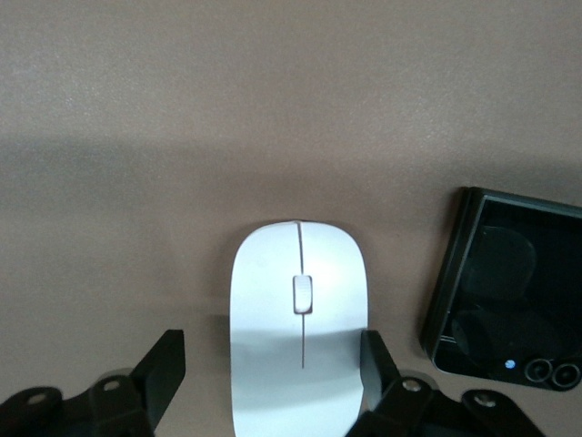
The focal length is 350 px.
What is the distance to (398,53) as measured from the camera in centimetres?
14.2

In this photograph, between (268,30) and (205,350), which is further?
(205,350)

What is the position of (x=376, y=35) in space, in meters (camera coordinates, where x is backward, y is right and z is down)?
(-0.140, 0.033, -0.075)

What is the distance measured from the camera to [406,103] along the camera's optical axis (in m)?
0.146

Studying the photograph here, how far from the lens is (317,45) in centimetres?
14.1

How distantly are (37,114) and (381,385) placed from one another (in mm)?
170

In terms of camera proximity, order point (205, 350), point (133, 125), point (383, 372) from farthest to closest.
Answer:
point (205, 350), point (133, 125), point (383, 372)

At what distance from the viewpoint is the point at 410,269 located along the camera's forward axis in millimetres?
160

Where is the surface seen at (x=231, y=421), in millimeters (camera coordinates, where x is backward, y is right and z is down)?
(-175, -31, 100)

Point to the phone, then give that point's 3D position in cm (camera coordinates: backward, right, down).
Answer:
(509, 305), at (-15.3, 9.4, 3.6)

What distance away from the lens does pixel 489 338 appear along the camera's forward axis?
6.12 inches

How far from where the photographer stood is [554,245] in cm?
14.7

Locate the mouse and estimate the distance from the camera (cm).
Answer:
[299,319], 14.1 cm

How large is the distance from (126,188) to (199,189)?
0.103 feet

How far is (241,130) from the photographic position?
147 mm

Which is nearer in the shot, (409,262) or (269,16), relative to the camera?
(269,16)

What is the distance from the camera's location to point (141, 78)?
0.466 ft

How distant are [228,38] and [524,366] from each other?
7.52 inches

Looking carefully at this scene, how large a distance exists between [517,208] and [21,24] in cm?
21.0
